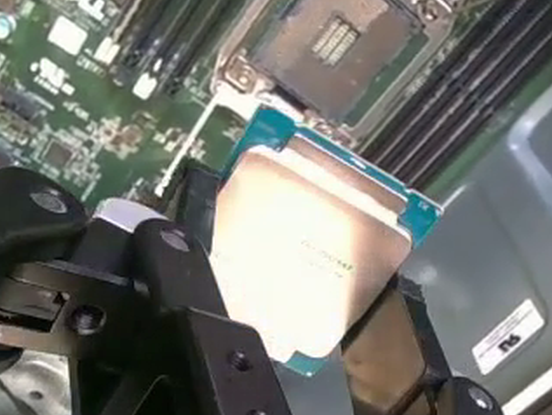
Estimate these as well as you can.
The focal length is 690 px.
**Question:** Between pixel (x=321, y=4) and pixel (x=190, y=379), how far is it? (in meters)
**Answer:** 0.245 m

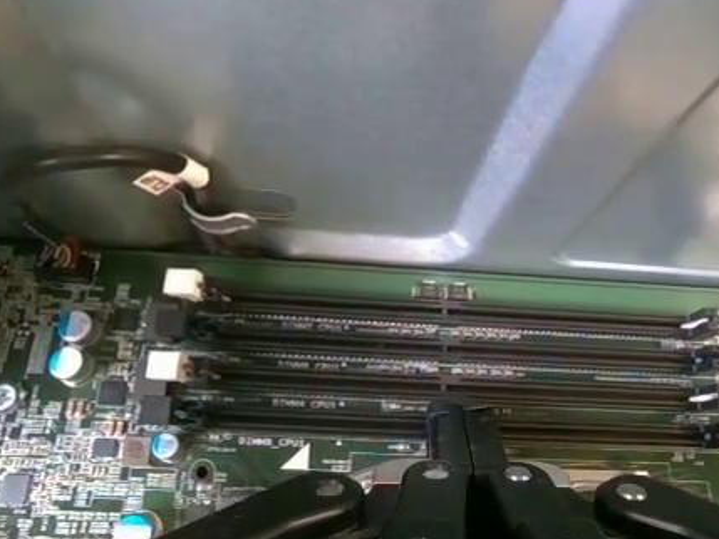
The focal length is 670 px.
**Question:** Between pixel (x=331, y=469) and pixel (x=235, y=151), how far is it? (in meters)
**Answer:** 0.084 m

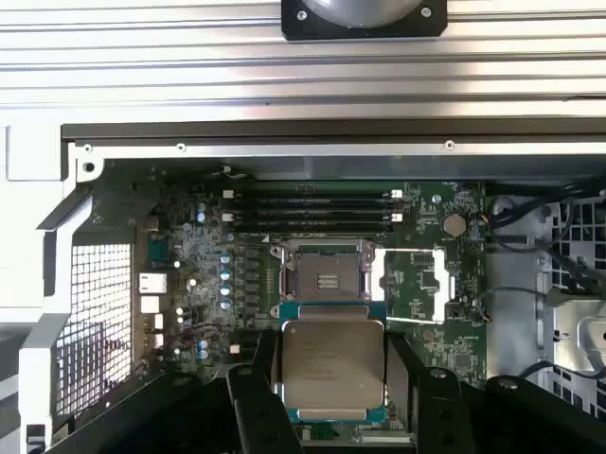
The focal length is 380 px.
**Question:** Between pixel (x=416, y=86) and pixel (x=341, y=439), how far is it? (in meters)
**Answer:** 0.327 m

